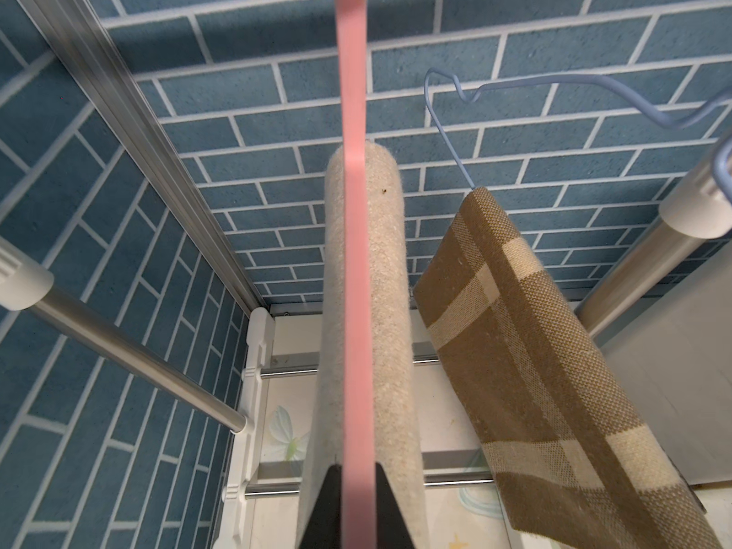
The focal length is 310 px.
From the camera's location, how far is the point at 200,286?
449 mm

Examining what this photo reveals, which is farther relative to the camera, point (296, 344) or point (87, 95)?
point (296, 344)

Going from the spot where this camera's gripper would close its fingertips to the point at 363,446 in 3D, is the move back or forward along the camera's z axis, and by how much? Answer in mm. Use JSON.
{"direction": "back", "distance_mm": 21}

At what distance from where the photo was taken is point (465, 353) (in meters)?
0.34

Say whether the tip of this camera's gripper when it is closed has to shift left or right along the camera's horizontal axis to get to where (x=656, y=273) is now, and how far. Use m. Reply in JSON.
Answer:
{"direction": "right", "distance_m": 0.166}

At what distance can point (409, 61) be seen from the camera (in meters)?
0.31

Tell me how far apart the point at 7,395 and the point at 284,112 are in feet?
1.08

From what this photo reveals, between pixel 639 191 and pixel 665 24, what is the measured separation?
197 millimetres

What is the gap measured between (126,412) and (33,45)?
313 mm

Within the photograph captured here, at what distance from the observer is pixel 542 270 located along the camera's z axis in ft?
0.77

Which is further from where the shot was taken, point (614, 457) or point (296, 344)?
point (296, 344)

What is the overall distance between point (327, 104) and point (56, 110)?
0.24 metres

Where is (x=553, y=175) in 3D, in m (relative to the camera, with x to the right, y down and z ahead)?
(0.240, -0.117, 0.413)

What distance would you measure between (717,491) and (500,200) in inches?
15.68

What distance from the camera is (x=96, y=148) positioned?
299 millimetres

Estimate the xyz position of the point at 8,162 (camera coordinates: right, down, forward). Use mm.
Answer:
(-268, -79, 225)

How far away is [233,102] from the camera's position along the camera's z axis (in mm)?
337

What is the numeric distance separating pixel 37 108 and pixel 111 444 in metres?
0.28

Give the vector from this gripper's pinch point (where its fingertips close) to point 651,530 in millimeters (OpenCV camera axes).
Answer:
(165, 79, 79)

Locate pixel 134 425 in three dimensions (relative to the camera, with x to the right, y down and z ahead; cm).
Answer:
(-24.6, 15.0, 30.8)

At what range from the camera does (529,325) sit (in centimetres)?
23.4

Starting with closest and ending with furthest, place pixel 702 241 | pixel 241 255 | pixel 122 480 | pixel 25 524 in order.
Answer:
1. pixel 702 241
2. pixel 25 524
3. pixel 122 480
4. pixel 241 255

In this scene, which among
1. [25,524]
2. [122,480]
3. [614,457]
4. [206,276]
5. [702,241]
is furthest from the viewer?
[206,276]

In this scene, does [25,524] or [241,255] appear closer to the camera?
[25,524]

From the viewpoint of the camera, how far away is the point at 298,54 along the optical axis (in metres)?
0.30

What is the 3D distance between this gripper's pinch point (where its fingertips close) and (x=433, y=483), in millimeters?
381

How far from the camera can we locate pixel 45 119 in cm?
25.5
